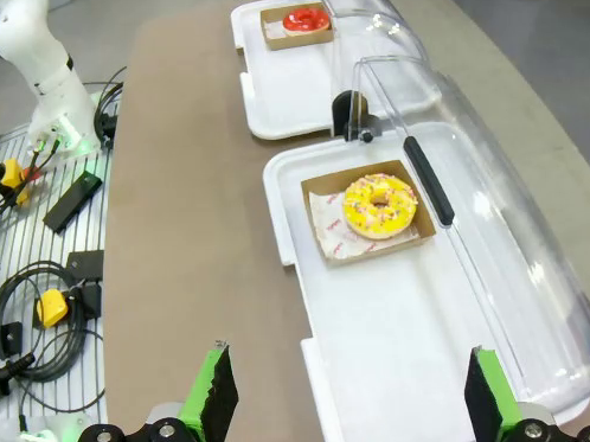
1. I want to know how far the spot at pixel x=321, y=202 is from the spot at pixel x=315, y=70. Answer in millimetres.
Around 307 mm.
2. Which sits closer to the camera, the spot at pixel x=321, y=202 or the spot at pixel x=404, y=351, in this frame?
The spot at pixel x=404, y=351.
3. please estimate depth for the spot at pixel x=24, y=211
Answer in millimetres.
Around 854 mm.
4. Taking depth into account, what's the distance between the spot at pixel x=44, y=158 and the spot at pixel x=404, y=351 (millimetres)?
Around 894 mm.
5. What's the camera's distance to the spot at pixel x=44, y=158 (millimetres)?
Around 896 mm.
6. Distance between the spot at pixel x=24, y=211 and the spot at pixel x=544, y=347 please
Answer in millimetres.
Around 1001 mm.
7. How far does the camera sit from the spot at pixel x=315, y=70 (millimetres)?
Around 750 mm.
